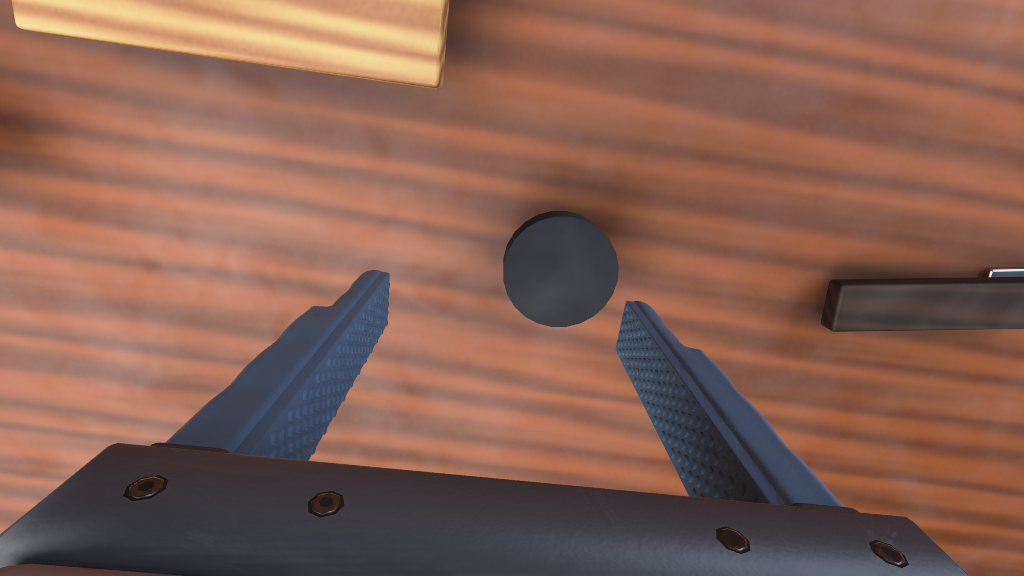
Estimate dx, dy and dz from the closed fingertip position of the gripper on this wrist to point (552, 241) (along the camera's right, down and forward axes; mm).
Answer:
(21, -32, 14)

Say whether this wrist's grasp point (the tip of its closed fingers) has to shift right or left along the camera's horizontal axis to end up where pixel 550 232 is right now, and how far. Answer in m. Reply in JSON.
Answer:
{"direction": "right", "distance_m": 0.020}

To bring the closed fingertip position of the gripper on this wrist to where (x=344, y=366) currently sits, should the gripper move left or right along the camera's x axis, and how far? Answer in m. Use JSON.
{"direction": "left", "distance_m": 0.049}

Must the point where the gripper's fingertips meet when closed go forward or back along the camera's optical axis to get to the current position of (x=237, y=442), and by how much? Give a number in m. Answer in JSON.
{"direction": "back", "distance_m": 0.117}

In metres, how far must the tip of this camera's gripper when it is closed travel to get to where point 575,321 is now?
0.05

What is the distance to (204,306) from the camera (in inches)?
10.95

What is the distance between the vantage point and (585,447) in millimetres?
313

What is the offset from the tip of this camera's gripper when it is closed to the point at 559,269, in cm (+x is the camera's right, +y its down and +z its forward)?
(2.5, -1.9, 1.9)

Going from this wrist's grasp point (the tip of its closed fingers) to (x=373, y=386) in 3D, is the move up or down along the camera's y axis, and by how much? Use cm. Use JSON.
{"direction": "down", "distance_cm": 5.0}

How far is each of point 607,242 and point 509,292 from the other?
0.05 meters

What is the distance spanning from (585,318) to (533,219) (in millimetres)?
55

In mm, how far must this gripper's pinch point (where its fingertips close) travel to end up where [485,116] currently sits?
107

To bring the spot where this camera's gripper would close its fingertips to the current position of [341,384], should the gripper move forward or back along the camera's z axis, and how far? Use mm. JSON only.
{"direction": "back", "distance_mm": 64}

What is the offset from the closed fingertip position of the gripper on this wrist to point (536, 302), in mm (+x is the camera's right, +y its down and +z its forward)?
(14, -3, 24)

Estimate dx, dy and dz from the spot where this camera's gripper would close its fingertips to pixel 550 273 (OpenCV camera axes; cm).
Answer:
(2.1, -1.7, 1.9)

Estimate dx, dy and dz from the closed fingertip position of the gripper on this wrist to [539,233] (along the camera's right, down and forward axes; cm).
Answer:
(1.5, -3.6, 1.5)

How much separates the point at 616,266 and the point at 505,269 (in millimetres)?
53

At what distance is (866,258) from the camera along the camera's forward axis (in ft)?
0.90

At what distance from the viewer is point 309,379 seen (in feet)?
0.38

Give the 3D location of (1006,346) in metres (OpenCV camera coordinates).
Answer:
(0.303, 0.036, 0.295)
